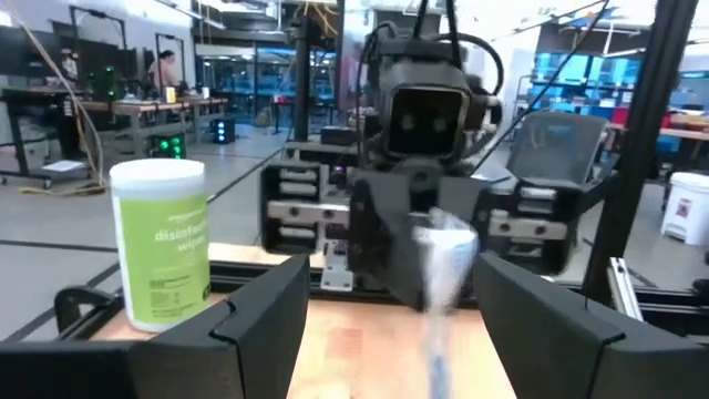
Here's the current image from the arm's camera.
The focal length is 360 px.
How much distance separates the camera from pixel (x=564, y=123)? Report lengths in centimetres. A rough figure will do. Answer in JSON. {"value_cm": 188}
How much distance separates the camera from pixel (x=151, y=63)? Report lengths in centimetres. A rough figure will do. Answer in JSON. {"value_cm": 481}
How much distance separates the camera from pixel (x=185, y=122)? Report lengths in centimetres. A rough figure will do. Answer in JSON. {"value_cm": 522}
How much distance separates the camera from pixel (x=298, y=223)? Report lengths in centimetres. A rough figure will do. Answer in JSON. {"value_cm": 23}
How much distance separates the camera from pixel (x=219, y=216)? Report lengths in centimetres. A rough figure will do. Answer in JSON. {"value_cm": 315}
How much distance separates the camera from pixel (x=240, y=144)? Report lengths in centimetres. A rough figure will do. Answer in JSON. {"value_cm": 572}
